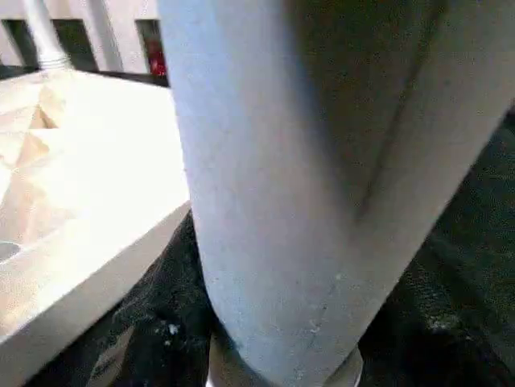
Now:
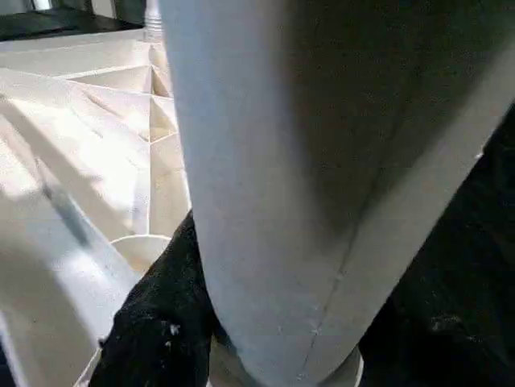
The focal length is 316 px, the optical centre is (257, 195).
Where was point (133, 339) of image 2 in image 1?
on the gripper
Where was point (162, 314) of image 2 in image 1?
on the gripper
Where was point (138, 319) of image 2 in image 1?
on the gripper
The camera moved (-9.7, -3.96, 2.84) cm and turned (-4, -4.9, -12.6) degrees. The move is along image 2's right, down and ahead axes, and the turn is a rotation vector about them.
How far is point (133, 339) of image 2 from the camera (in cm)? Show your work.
Match in image 1: it moves with the camera, so can't triangulate
Depth by eye ≈ 6.0 cm
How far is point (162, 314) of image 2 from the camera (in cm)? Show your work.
Match in image 1: it moves with the camera, so can't triangulate
Depth by eye ≈ 6.4 cm
